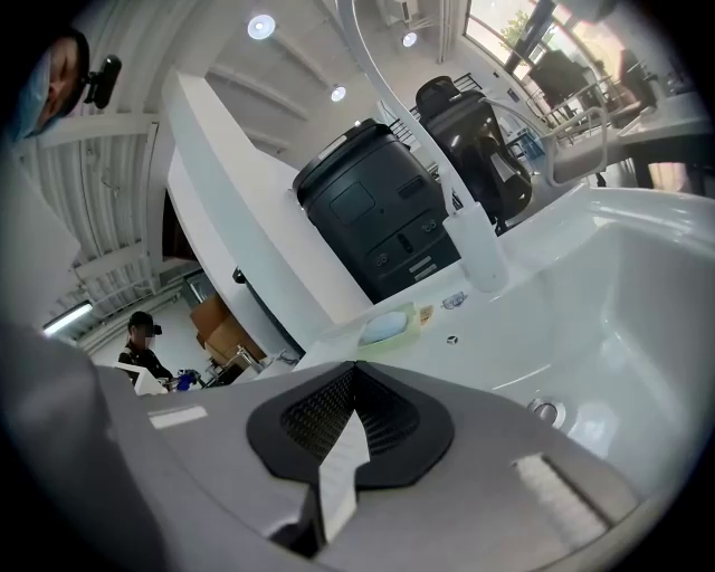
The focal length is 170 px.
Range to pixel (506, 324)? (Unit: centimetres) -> ~18.1 centimeters
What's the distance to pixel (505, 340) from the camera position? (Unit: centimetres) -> ~18.3 centimeters
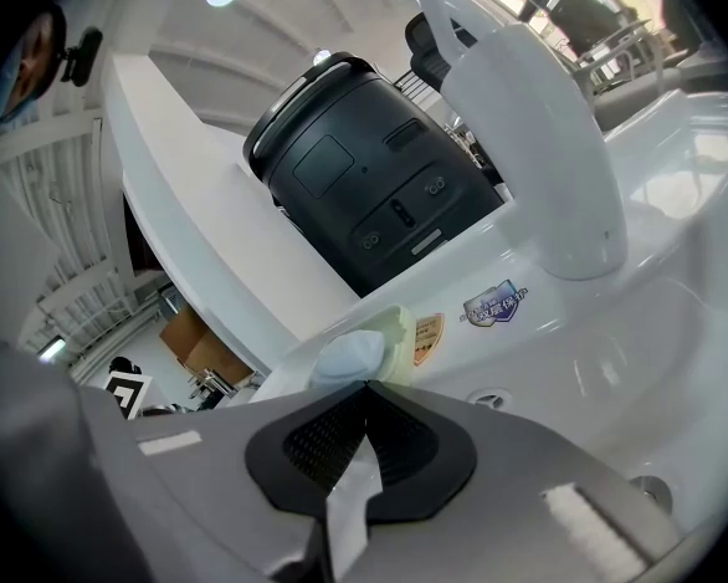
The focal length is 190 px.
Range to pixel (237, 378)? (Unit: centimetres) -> ~108.8 centimeters
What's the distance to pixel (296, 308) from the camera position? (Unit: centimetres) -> ~37.1 centimeters
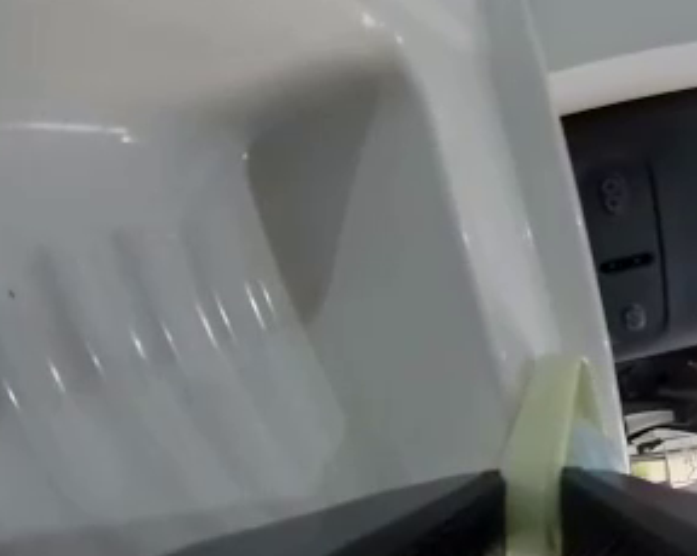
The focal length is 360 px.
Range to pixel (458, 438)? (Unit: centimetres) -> ~11.5 centimeters
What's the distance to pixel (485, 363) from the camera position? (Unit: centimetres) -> ~10.8 centimeters
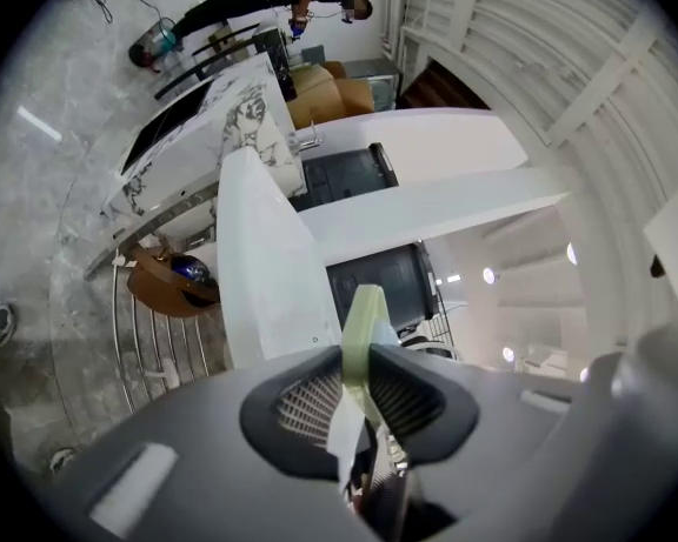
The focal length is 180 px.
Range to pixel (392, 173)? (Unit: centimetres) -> ~98.4 centimeters
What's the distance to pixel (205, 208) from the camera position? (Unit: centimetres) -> ~65.3 centimeters
